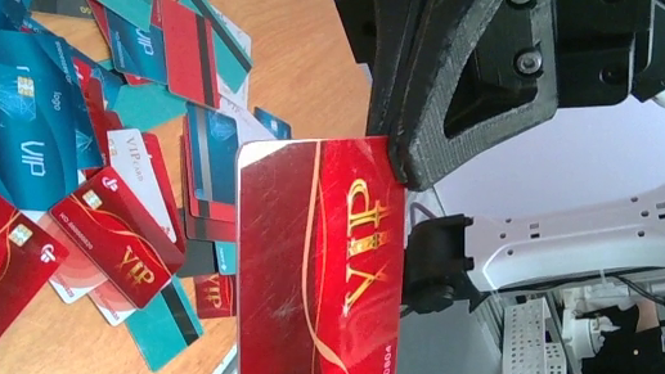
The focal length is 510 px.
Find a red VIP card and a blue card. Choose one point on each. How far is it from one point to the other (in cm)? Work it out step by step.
Red VIP card: pixel (12, 257), depth ≈ 27.8 cm
Blue card: pixel (23, 139), depth ≈ 29.2 cm
Gap across the image ≈ 6.9 cm
Depth gap = 29.2 - 27.8 = 1.4 cm
Distance = sqrt(gap across the image^2 + depth gap^2) = sqrt(6.9^2 + 1.4^2) = 7.0 cm
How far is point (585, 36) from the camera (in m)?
0.15
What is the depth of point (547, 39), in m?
0.15
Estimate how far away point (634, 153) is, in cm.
70.7
